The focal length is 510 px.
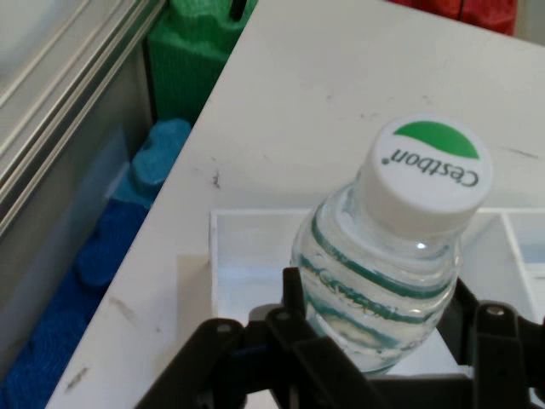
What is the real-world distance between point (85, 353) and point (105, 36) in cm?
35.1

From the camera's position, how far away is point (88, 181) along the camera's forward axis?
792mm

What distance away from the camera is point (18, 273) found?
67.1 centimetres

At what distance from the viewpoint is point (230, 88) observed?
0.506m

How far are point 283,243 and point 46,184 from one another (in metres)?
0.438

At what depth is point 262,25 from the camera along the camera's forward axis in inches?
22.17

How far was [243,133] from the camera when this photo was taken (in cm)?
47.5

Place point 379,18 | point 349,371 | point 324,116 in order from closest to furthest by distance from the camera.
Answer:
point 349,371
point 324,116
point 379,18

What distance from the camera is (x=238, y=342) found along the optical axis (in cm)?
13.0

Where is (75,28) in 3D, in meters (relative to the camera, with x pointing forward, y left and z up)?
(0.555, 0.211, 0.188)

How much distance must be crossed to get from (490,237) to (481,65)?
27.2 centimetres

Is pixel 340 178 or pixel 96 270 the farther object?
pixel 96 270

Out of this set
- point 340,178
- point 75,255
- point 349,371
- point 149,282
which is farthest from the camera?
point 75,255

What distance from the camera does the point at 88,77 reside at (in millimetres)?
531

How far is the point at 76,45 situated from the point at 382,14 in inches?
13.30

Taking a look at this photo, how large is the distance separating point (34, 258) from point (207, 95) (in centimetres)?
32.6

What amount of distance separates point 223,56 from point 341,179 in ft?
1.000

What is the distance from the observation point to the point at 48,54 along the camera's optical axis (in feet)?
1.735

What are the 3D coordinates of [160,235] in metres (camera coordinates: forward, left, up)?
(0.408, 0.089, -0.025)

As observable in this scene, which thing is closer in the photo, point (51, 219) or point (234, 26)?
point (234, 26)

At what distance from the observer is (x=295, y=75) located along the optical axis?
52.4cm

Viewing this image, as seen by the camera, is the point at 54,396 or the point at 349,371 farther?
the point at 54,396

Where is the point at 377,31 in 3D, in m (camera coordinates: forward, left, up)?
(0.575, -0.116, 0.192)
